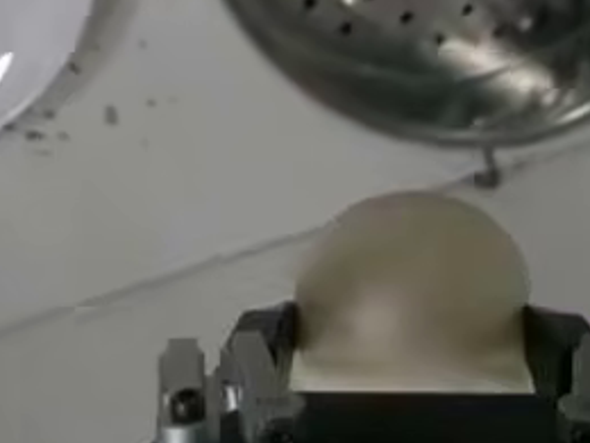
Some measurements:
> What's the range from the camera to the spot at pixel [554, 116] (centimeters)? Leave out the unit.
35.2
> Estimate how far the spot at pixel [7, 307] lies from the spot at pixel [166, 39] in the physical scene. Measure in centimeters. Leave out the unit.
25.3
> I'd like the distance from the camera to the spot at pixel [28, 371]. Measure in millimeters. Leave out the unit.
605
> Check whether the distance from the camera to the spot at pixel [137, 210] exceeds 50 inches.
nope
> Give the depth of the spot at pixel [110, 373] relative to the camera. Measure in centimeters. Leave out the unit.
58.0
